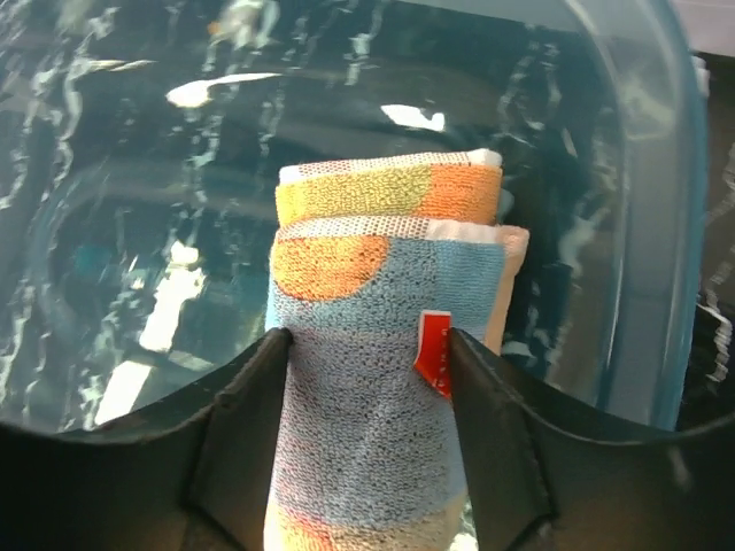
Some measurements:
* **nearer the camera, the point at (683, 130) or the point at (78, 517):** the point at (78, 517)
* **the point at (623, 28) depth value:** 17.1 centimetres
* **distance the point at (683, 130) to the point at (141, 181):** 28.4 centimetres
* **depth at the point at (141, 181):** 28.0 centimetres
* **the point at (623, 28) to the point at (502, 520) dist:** 18.0 centimetres
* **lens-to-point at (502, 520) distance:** 9.0 centimetres
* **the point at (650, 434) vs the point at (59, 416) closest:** the point at (650, 434)
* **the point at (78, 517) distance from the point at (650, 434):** 7.4 centimetres
